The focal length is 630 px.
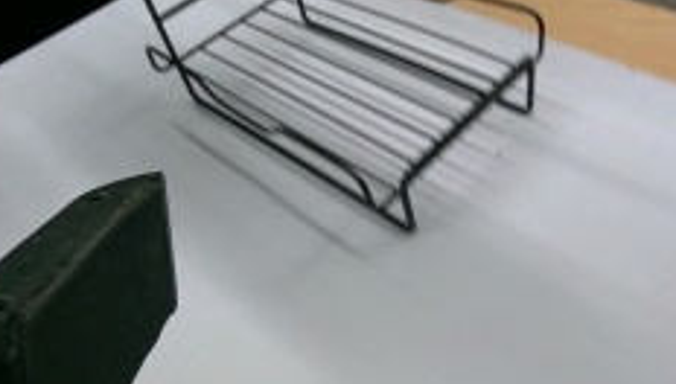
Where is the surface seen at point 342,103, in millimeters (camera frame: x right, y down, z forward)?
(4, -57, 403)

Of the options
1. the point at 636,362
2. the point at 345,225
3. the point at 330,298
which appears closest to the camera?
the point at 636,362

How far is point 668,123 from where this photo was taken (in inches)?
13.23

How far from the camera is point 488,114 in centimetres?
36.9

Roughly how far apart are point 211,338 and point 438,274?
0.112m

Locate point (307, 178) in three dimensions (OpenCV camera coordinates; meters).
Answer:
(-0.017, -0.008, 0.365)

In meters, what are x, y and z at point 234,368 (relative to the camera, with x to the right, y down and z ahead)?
(-0.046, 0.079, 0.294)

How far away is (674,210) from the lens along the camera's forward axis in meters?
0.299

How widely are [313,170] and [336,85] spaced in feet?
0.251

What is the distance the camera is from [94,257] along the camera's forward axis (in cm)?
7.5

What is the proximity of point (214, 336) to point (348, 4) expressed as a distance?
0.282 meters

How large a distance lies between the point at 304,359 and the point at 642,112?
231mm

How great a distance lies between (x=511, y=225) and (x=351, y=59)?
7.04 inches

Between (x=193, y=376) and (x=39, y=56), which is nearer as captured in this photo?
(x=193, y=376)

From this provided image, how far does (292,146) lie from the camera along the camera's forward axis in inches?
15.21

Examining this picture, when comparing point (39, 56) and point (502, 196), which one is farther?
point (39, 56)

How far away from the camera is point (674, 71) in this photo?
38.3cm

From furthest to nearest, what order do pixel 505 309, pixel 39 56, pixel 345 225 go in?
pixel 39 56 > pixel 345 225 > pixel 505 309

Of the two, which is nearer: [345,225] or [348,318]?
[348,318]

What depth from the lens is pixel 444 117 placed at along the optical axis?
376 millimetres

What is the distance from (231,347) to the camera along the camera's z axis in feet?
0.989

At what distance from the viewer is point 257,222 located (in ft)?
1.152

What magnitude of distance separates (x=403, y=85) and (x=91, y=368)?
0.346 meters
